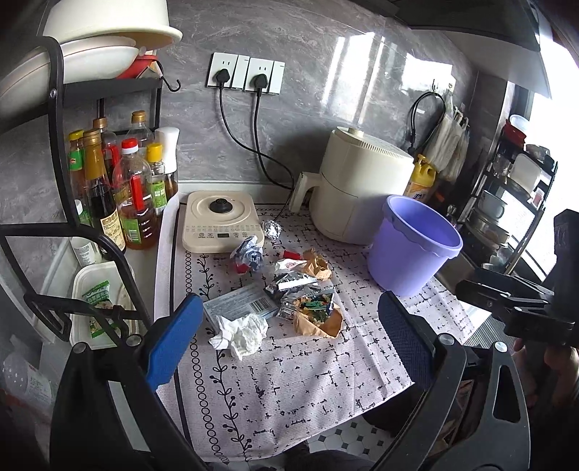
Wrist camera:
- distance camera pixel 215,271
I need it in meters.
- The camera sees pixel 215,271 at a depth of 0.40 meters.
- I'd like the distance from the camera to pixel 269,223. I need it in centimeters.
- Looking through the camera, pixel 269,223 is about 48 centimeters away.
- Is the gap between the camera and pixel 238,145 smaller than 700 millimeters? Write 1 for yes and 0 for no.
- 1
